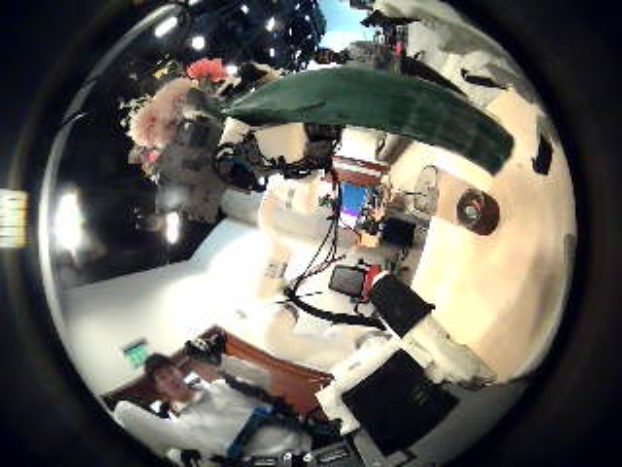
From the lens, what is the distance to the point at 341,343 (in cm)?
33.7

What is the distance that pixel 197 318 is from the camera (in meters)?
1.254

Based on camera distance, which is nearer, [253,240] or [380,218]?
[380,218]

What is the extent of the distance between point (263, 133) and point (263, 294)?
13.62 inches

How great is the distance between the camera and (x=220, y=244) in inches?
94.38

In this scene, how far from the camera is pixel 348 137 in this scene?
3573 mm

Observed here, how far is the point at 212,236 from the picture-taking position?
252.0 centimetres

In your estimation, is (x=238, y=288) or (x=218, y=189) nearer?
(x=218, y=189)

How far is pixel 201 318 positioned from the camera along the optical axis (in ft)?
4.196

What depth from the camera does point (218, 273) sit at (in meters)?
1.942

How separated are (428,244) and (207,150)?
0.798 meters

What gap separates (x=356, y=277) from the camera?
2.095 metres

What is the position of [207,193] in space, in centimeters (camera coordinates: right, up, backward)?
(-10.2, 3.7, -13.0)

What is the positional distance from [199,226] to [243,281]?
1.566m

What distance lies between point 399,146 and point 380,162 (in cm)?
102.7

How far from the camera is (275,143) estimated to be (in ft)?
0.406

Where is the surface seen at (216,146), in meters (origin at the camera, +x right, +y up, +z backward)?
(-0.088, 0.082, -0.117)

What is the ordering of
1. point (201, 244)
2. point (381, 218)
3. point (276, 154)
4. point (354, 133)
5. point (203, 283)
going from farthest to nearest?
1. point (354, 133)
2. point (201, 244)
3. point (203, 283)
4. point (381, 218)
5. point (276, 154)

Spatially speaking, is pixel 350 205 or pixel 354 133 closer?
pixel 350 205

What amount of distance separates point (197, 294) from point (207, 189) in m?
2.129

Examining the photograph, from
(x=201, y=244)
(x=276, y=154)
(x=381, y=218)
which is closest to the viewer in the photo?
(x=276, y=154)

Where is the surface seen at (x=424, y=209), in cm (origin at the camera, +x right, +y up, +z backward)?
(28.5, 5.1, -29.2)

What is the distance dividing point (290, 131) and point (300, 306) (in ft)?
1.566
